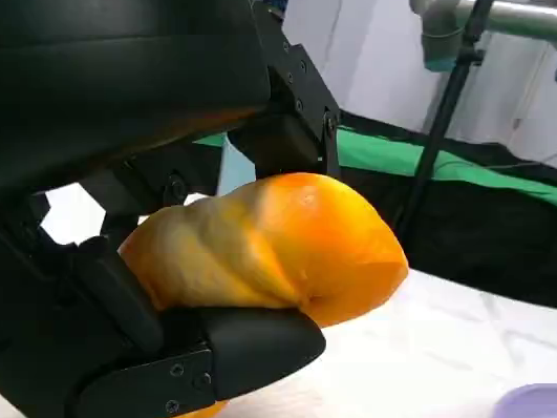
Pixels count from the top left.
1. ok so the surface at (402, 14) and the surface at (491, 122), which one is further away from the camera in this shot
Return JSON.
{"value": "surface at (491, 122)"}
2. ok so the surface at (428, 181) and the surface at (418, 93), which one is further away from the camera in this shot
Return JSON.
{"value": "surface at (418, 93)"}
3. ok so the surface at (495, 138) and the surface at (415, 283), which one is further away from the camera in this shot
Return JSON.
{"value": "surface at (495, 138)"}
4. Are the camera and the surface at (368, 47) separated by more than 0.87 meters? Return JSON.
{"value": true}
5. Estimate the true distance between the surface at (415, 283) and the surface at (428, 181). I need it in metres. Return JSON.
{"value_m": 0.31}
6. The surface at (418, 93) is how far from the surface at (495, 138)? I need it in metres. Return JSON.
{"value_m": 0.43}
